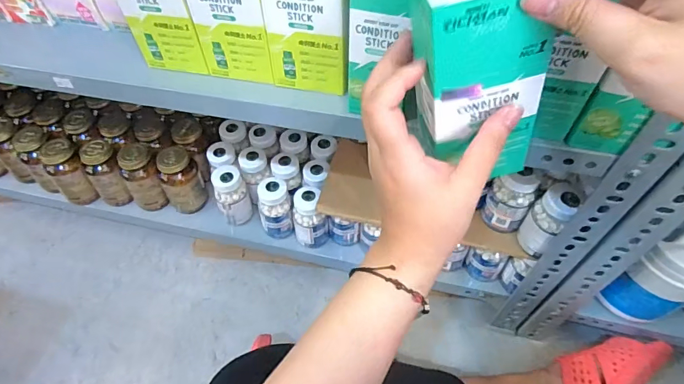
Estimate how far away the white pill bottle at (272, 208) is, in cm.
63.8
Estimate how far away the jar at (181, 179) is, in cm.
67.5
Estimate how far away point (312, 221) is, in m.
0.60
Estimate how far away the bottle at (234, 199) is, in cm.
65.3
